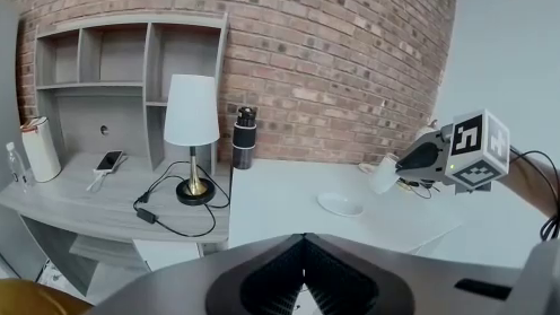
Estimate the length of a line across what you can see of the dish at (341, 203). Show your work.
Actual span ≈ 16.5 cm
Opposite edges: (317, 195), (358, 214)
Apparent span = √((358 - 317)² + (214 - 195)²) = 45 px
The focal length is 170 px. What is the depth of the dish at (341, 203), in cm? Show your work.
Distance = focal length · actual span / apparent span = 170 · 16.5 / 45 = 62.3 cm
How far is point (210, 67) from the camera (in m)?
0.59
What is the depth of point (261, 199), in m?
0.56
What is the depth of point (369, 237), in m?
0.48
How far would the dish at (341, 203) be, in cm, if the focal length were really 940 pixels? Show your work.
Distance = focal length · actual span / apparent span = 940 · 16.5 / 45 = 344.7 cm
